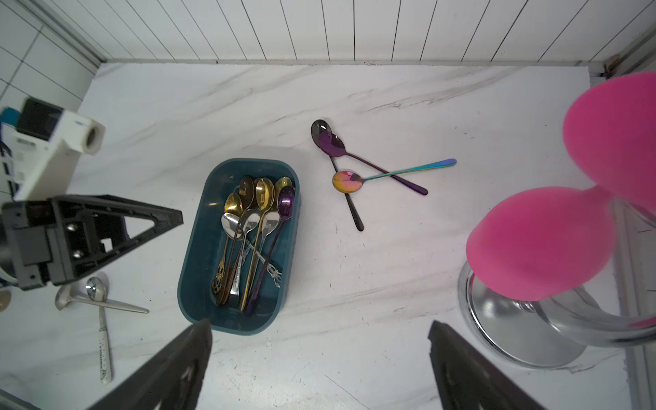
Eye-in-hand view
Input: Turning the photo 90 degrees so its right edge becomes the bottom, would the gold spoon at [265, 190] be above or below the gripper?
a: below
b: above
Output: b: above
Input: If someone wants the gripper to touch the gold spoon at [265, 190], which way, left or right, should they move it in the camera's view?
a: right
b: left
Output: b: left
